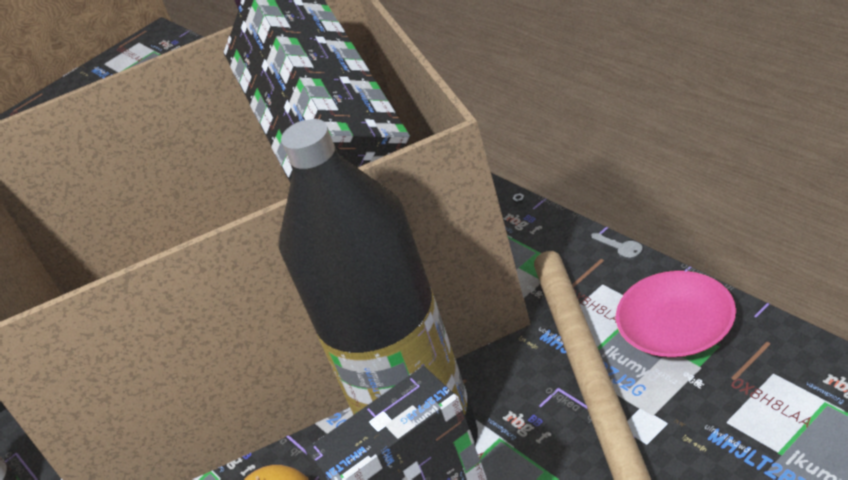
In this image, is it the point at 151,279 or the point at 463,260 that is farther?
the point at 463,260

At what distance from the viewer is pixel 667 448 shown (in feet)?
2.639

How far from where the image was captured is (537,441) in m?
0.839

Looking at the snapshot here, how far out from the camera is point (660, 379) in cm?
85.4

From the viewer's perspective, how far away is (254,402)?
87.3cm

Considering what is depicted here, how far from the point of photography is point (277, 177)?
111.0 cm

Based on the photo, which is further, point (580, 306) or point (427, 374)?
point (580, 306)

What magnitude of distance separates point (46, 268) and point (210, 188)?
0.181m

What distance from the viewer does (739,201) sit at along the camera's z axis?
2.126 metres

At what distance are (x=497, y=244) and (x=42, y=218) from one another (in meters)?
0.465

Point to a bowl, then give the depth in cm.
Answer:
(675, 314), 89.6 cm

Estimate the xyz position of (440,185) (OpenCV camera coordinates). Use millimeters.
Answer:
(13, -41, 815)

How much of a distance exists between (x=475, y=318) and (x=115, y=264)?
411mm

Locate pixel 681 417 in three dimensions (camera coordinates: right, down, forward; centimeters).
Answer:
(19.7, 13.6, 82.2)

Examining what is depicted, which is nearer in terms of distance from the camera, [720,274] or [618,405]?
[618,405]

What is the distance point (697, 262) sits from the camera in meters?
2.030

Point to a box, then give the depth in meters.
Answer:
[310, 79], 0.847 meters

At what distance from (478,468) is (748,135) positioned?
68.47 inches

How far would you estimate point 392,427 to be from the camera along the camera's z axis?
0.649 metres
